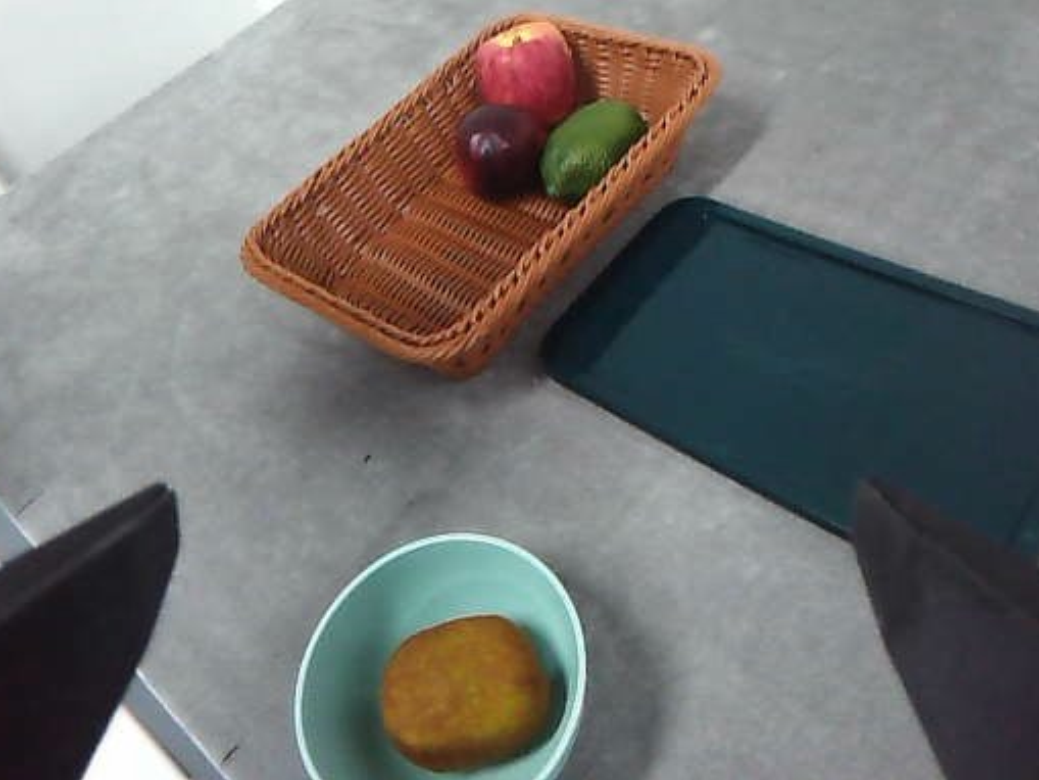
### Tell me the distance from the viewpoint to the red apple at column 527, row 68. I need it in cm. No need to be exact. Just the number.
61

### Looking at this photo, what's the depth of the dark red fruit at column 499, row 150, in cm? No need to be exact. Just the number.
58

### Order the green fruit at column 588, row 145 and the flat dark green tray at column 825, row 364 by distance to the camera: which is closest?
flat dark green tray

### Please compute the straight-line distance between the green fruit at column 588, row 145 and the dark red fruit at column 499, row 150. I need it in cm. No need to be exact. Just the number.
6

